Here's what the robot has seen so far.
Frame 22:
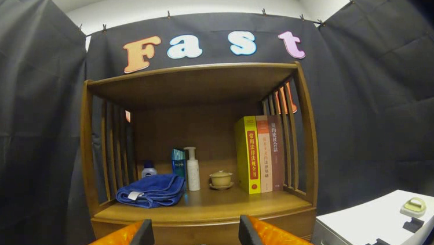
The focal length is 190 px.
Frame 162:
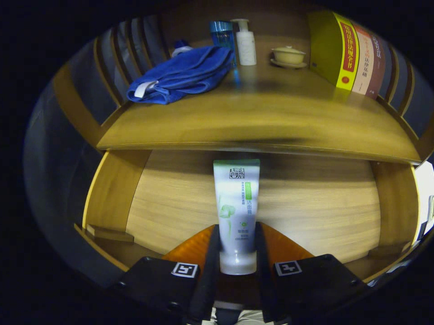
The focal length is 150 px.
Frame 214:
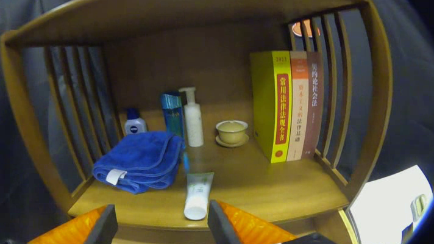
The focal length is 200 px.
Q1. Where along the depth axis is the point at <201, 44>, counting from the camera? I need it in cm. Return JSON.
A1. {"result_cm": 55.2}

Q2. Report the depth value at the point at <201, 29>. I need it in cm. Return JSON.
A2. {"result_cm": 53.8}

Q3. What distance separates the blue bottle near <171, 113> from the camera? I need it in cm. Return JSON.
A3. {"result_cm": 53.2}

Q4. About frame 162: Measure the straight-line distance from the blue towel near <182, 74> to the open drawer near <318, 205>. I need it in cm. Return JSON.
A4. {"result_cm": 31.5}

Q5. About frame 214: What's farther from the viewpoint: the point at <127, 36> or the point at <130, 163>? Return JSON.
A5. {"result": "point at <127, 36>"}

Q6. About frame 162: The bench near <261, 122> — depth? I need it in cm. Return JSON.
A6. {"result_cm": 15.2}

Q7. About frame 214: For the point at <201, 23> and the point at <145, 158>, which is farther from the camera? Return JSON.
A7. {"result": "point at <201, 23>"}

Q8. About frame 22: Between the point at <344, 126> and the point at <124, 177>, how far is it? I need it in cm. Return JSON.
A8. {"result_cm": 151.7}

